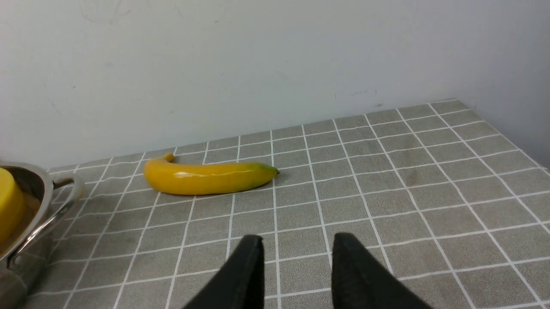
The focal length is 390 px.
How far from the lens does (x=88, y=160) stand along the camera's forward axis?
1.994ft

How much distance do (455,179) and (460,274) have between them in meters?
0.135

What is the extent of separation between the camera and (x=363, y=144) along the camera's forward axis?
20.04 inches

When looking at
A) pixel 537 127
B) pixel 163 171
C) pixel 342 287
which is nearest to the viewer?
pixel 342 287

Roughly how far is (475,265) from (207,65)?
0.403 m

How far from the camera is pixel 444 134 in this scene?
50.2cm

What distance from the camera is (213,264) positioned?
0.368 metres

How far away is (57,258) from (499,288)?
417mm

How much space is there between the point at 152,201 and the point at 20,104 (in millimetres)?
263

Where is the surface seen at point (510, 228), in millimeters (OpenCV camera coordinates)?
(200, 59, 345)

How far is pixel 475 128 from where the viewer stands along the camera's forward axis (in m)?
0.501

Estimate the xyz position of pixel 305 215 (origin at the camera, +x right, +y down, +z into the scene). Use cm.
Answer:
(2.3, 5.7, 40.6)

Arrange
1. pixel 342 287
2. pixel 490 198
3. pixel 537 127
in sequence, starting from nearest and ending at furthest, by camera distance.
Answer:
pixel 342 287, pixel 490 198, pixel 537 127

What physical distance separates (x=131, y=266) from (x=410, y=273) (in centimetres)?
26.1

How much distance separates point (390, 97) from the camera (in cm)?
57.7

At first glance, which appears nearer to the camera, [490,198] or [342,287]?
[342,287]

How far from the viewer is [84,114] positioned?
22.37 inches

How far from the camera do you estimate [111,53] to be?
521mm

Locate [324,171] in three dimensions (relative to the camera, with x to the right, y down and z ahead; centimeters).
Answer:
(5.0, 1.2, 47.2)

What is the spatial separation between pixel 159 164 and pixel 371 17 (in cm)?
33.2

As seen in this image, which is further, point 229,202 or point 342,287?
point 229,202

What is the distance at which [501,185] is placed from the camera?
0.398 metres
